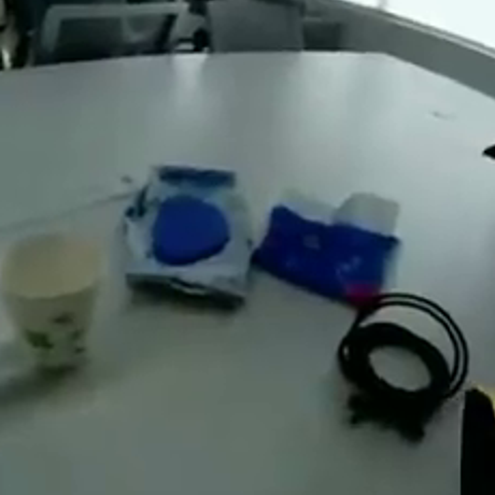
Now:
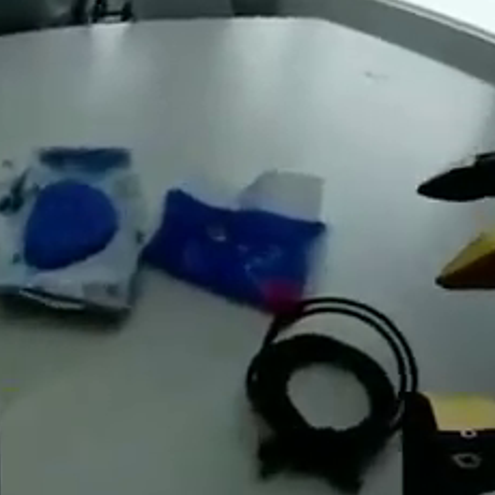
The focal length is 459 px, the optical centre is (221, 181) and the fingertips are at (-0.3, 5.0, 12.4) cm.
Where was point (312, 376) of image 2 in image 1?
[388, 352]
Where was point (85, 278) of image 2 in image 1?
[211, 272]
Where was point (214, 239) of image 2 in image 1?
[309, 247]
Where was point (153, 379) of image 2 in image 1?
[266, 352]
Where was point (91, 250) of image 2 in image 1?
[211, 251]
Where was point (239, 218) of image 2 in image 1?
[331, 231]
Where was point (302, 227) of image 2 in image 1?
[379, 240]
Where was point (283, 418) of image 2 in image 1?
[366, 381]
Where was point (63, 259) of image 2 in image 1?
[189, 257]
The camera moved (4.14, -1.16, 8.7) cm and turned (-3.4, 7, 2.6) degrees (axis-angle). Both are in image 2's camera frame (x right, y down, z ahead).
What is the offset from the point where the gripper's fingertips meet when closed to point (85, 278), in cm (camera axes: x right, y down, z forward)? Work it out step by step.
In image 1: (211, 272)
Lens distortion: too large to triangulate
Depth by eye ≈ 30.1 cm
Right of the camera ≈ -9.4 cm
Down from the camera ≈ 6.7 cm
From the fingertips = (right, down, depth) - fingertips = (-9.4, 6.7, 30.1) - (-0.3, 5.0, 12.4) = (-9.1, 1.7, 17.7) cm
If I closed now, would that point be between the fingertips? no
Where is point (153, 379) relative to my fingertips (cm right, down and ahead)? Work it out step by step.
In image 1: (266, 352)
Lens distortion: too large to triangulate
Depth by eye ≈ 26.8 cm
Right of the camera ≈ -4.3 cm
Down from the camera ≈ 12.5 cm
From the fingertips = (right, down, depth) - fingertips = (-4.3, 12.5, 26.8) - (-0.3, 5.0, 12.4) = (-4.0, 7.5, 14.4) cm
If I closed now, would that point be between the fingertips? no
